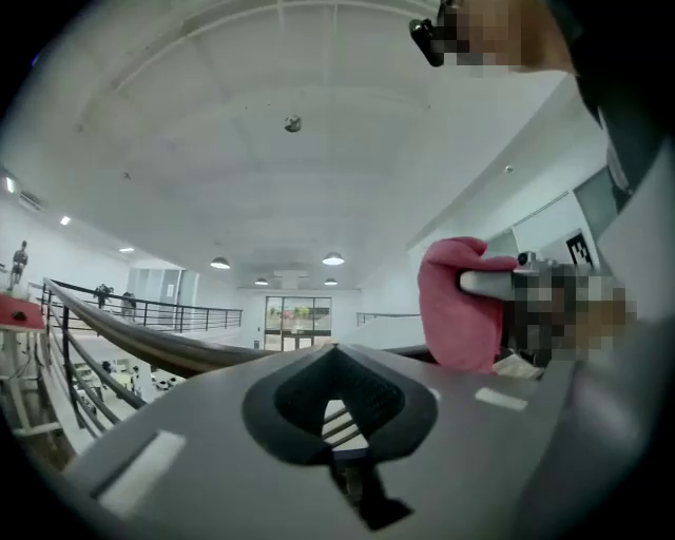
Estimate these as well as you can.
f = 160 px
Q1. Figure out the depth difference between the spot at pixel (247, 296) and the closer spot at pixel (401, 261)
Round it. Reply in plain English.
A1. Estimated 3.6 m.

Q2. Going by depth from the camera, is the spot at pixel (194, 247) the nearer one relative to the spot at pixel (217, 295)?
A2. yes

Q3. Along the viewing direction, how far away is the spot at pixel (258, 333)? Round it. Reply in plain English.
A3. Around 6.4 m.

Q4. Of the spot at pixel (473, 296) and the spot at pixel (285, 225), which one is farther from the camera? Reply in plain English.
A4. My answer is the spot at pixel (285, 225).

